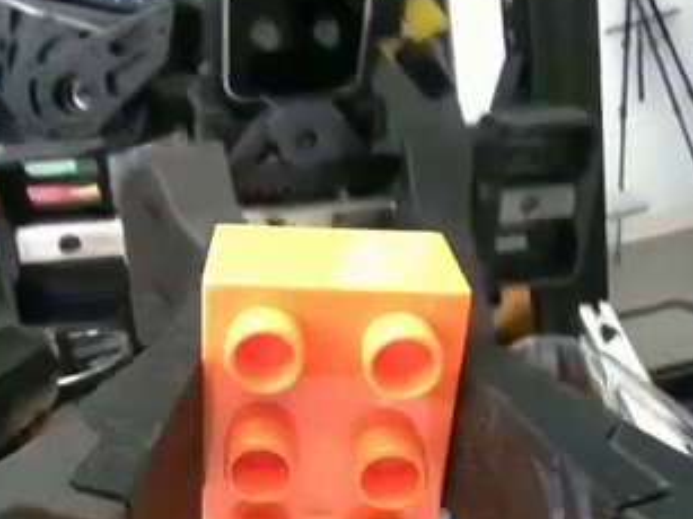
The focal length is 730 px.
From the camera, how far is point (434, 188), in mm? Point (434, 188) sits about 198 millimetres away.
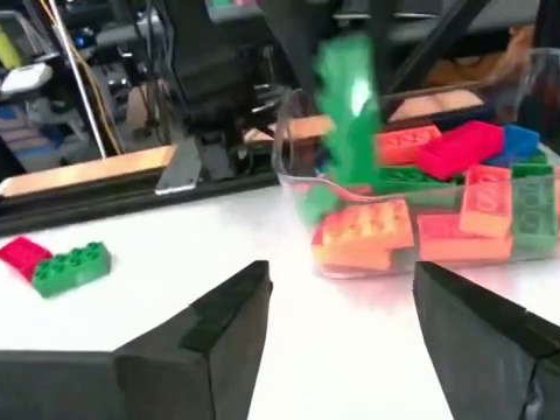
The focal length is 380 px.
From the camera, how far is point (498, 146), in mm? Point (498, 146) sits about 319 millimetres away.
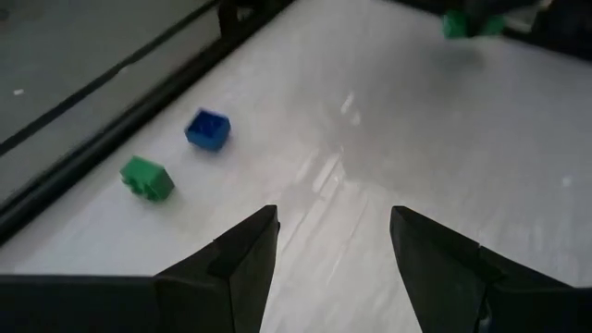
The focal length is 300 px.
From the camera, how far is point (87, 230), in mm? Point (87, 230) sits about 254 millimetres away.
